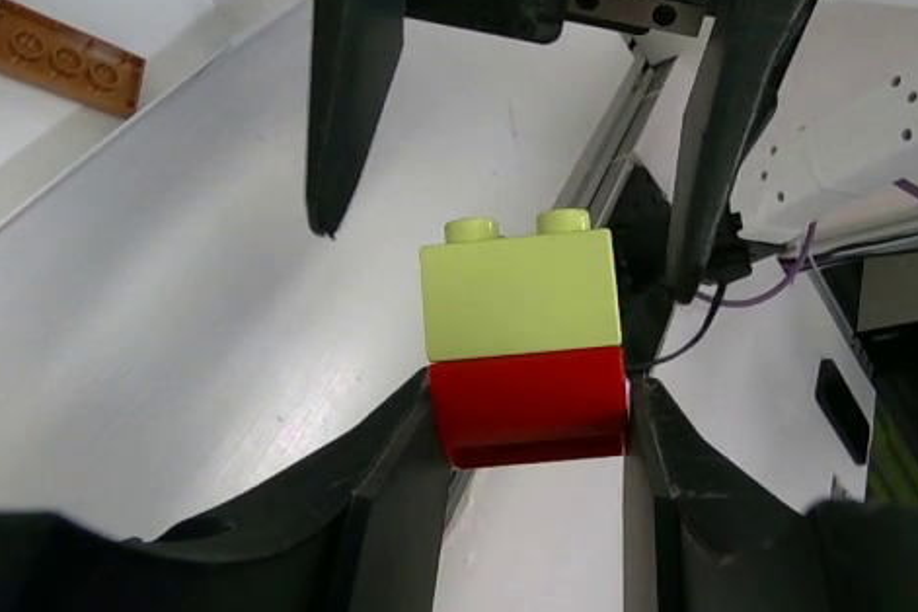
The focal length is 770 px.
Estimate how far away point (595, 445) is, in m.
0.132
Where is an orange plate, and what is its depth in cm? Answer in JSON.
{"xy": [34, 47], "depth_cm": 34.7}
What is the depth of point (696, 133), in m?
0.154
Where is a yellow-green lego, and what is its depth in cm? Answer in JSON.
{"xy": [501, 295], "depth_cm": 12.6}
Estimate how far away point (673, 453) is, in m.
0.102
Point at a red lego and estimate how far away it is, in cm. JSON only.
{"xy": [548, 406], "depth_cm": 12.8}
